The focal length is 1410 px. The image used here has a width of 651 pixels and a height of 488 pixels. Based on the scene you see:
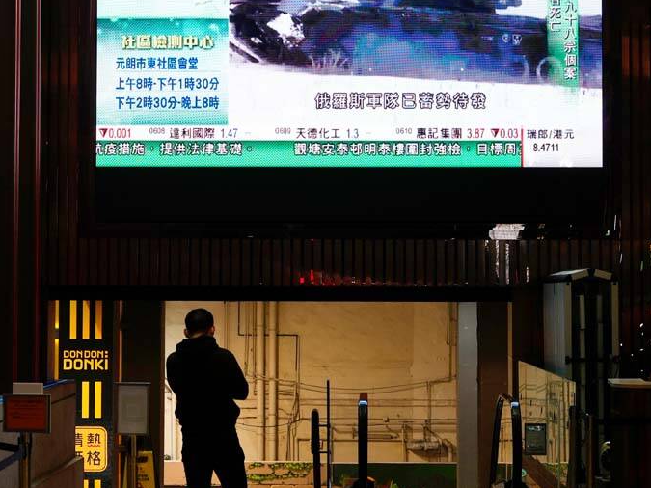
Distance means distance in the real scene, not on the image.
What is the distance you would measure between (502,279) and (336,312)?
6.94 meters

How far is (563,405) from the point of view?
35.1ft

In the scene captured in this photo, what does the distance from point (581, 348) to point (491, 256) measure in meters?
3.05

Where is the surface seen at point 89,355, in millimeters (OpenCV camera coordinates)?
(-2764, 1303, 16514)

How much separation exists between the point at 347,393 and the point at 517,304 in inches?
280

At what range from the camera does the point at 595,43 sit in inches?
518

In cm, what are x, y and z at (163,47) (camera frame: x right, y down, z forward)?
(-151, -183, 1313)

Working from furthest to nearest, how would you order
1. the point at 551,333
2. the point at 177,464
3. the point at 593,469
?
the point at 177,464 → the point at 551,333 → the point at 593,469

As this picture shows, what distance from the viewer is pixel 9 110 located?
1269cm

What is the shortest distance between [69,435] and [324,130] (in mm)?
4064

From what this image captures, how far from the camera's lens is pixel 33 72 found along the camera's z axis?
13.4 metres

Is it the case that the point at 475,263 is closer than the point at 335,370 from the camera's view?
Yes

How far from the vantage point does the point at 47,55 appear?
536 inches

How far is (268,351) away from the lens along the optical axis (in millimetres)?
20222

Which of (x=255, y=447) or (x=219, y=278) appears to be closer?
(x=219, y=278)

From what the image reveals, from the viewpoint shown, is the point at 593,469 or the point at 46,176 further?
the point at 46,176

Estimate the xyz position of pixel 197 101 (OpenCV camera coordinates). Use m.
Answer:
(-1.19, -1.32, 13.08)

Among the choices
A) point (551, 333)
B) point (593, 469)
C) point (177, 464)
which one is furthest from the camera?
point (177, 464)

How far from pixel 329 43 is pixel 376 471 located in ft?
29.5

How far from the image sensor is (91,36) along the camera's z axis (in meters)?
13.4

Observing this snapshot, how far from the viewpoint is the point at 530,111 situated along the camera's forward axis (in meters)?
13.1

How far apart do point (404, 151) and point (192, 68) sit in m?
2.12

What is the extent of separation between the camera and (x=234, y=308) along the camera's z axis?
65.6 feet
